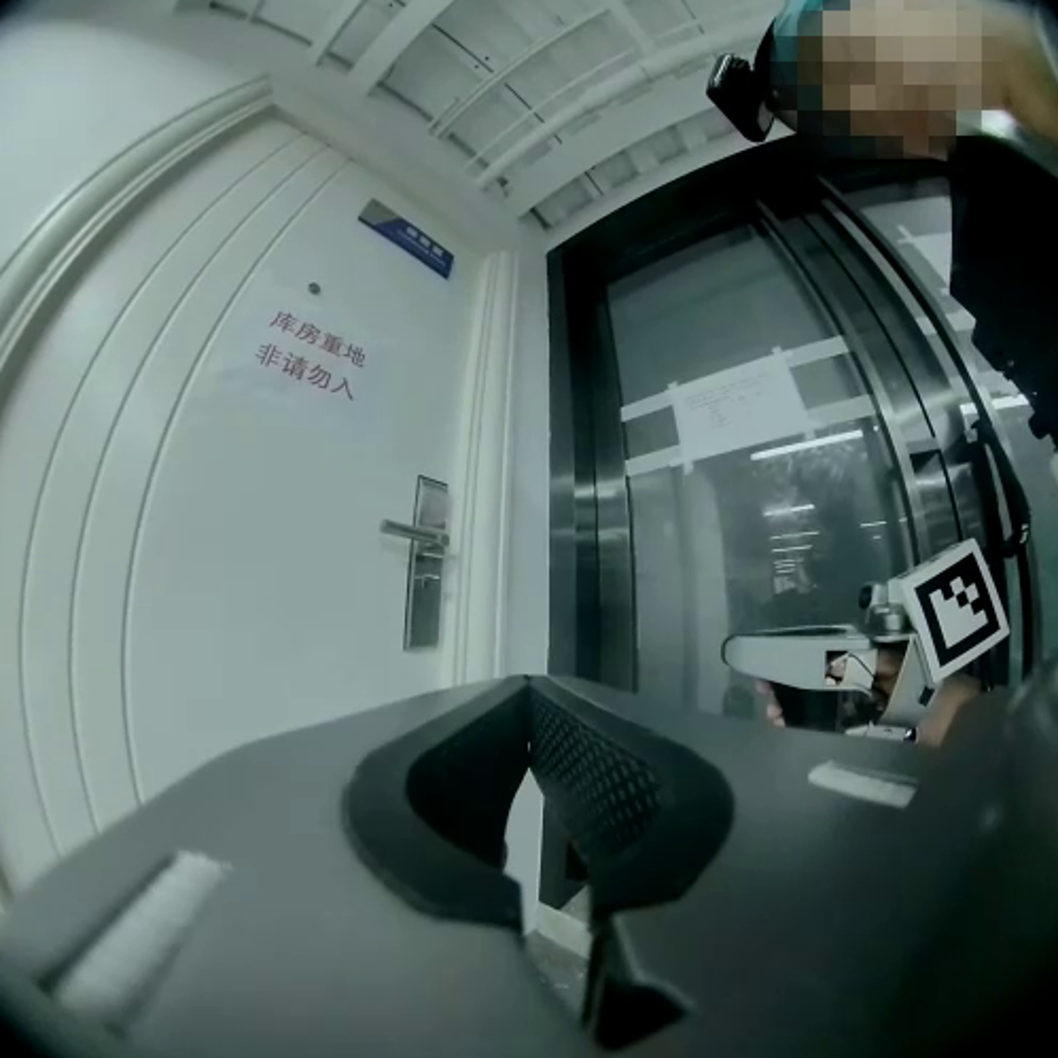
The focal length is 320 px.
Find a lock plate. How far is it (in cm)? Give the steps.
Location: (425, 565)
Opposite edges: (409, 649), (419, 478)
Apparent size = √((419 − 409)² + (649 − 478)²) = 171 px
True size ≈ 33.0 cm
Distance from the camera = focal length × true size / apparent size = 320 × 33.0 / 171 = 61.8 cm
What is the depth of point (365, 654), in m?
0.483
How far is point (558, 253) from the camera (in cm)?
115.6
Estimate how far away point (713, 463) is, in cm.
75.0
